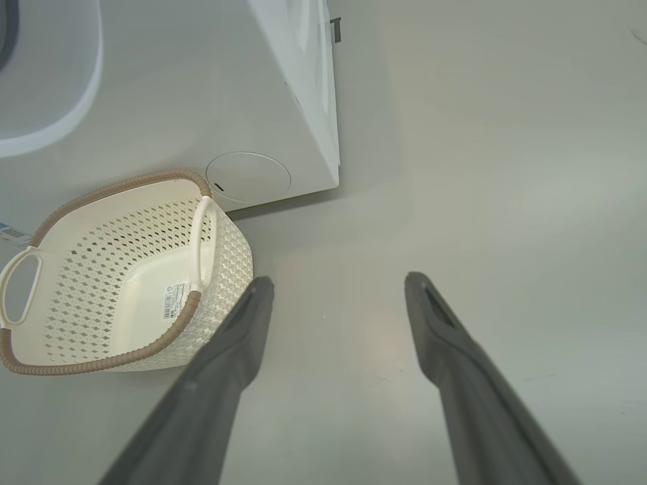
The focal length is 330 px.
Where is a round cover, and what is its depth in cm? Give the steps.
Location: (247, 176)
Opposite edges: (207, 168), (286, 189)
Size in pixels = √((286 - 207)² + (189 - 168)²) = 82 px
True size ≈ 10.9 cm
Distance from the camera = focal length · true size / size in pixels = 330 · 10.9 / 82 = 43.9 cm
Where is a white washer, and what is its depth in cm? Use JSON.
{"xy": [179, 101], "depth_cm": 34.0}
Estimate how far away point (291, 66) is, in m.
0.342
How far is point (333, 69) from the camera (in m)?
0.638
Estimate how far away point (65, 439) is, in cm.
49.2
